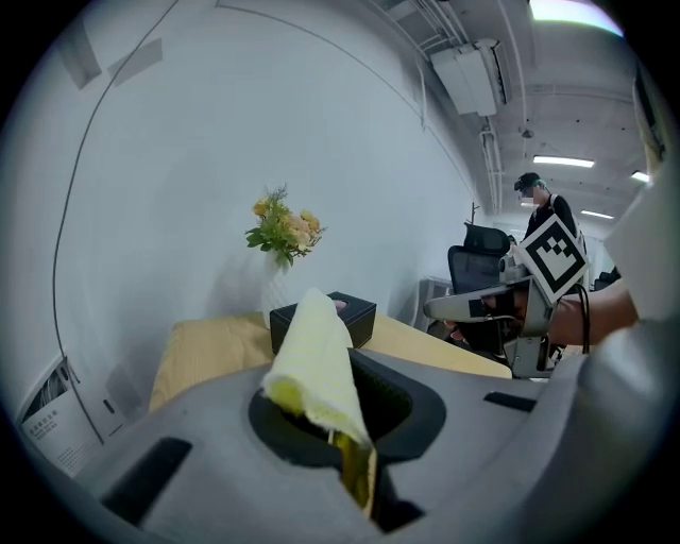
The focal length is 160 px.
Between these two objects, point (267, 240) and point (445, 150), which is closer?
point (267, 240)

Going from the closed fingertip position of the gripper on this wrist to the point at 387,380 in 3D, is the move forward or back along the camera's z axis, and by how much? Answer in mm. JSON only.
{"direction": "back", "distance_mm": 45}

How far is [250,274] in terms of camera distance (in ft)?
1.623

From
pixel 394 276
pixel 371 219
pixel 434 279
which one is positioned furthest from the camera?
pixel 434 279

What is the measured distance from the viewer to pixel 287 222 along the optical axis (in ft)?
1.032

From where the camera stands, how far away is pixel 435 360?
0.299 m

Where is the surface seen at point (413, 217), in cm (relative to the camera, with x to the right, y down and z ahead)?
(53.6, -39.5, 106.8)

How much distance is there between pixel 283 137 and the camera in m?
0.465

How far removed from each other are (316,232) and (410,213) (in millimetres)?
899

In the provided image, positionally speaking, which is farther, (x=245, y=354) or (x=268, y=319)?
(x=268, y=319)

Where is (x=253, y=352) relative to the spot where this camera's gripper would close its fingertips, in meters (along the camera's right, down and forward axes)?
(-0.185, 0.112, 0.177)

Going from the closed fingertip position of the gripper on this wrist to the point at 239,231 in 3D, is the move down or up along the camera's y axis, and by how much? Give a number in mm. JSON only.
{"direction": "up", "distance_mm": 182}

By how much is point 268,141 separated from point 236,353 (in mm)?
640

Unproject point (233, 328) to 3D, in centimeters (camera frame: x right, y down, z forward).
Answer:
(-27.1, 14.6, 35.3)

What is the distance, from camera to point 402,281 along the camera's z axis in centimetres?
109.9

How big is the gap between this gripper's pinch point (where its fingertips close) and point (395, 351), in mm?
288

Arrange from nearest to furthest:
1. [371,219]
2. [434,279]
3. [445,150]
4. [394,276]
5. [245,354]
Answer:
[245,354]
[371,219]
[394,276]
[434,279]
[445,150]

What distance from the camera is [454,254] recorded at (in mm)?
745

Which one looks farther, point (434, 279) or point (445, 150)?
point (445, 150)

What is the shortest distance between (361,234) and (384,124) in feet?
2.361

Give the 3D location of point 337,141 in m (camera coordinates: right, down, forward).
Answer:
(-0.010, -0.577, 0.598)

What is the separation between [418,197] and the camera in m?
1.073

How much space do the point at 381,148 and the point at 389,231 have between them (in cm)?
48.9

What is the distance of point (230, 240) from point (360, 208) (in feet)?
1.901

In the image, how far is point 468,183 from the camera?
214.6 centimetres

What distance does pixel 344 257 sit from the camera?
0.735m

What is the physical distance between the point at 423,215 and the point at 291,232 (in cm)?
119.7
